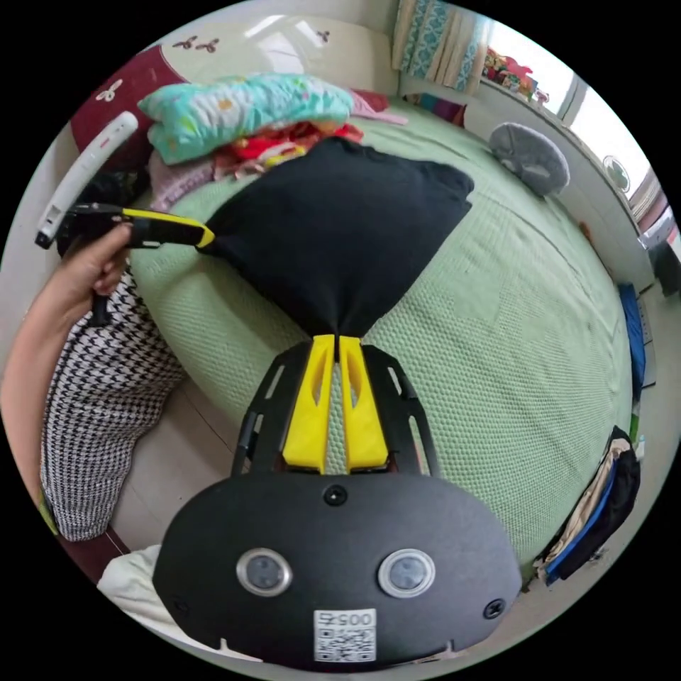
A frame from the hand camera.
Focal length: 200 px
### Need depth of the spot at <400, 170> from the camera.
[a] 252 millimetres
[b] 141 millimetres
a

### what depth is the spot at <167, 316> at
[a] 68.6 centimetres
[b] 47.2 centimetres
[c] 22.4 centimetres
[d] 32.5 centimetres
c

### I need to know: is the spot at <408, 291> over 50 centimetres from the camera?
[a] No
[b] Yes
a

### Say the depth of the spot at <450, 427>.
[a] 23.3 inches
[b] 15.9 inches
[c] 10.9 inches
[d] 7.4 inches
d

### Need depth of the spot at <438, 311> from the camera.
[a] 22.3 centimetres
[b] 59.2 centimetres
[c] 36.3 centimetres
a

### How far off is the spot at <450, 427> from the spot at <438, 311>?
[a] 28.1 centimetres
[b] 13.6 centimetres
b

